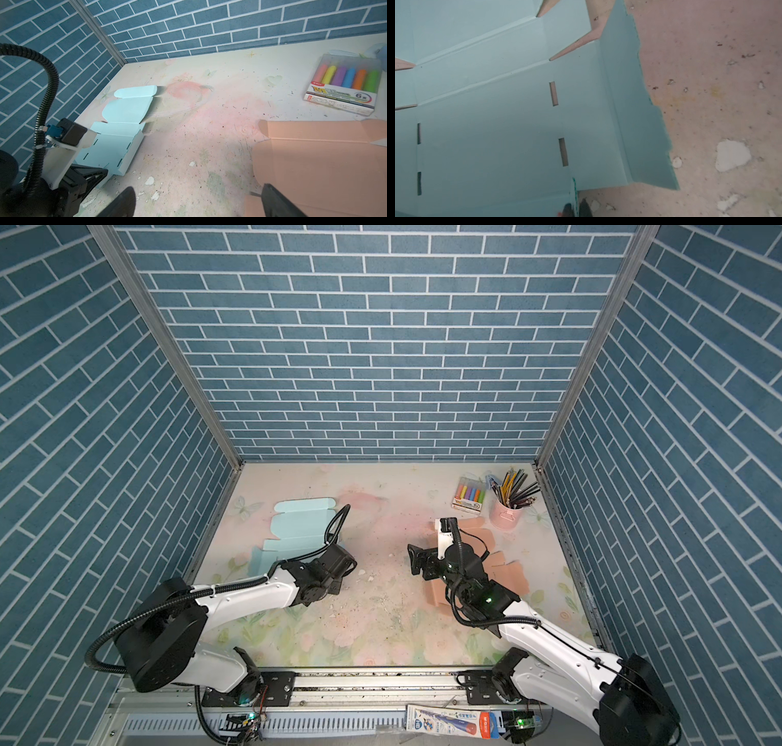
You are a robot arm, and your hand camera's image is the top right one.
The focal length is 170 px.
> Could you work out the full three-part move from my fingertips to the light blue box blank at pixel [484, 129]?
Should be 80 mm left, 4 mm up and 72 mm forward.
